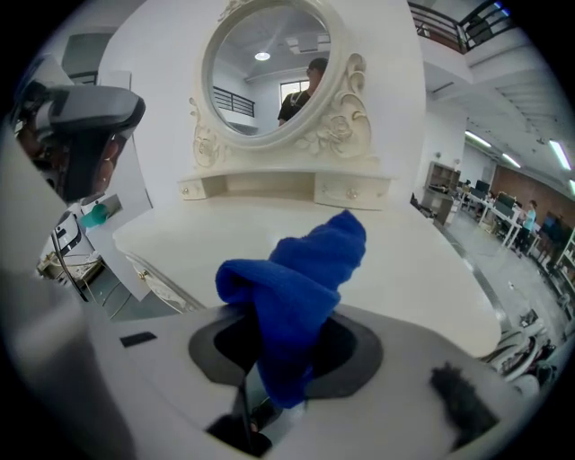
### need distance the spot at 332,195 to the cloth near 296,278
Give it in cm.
Approximately 27.3 centimeters.

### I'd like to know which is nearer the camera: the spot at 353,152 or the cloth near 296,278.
The cloth near 296,278.

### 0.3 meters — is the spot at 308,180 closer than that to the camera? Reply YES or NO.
NO.

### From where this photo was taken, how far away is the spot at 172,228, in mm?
Approximately 273 millimeters.

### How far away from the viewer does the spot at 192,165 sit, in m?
Approximately 0.556 meters.

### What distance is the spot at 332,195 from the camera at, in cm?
Approximately 30.0 centimeters.

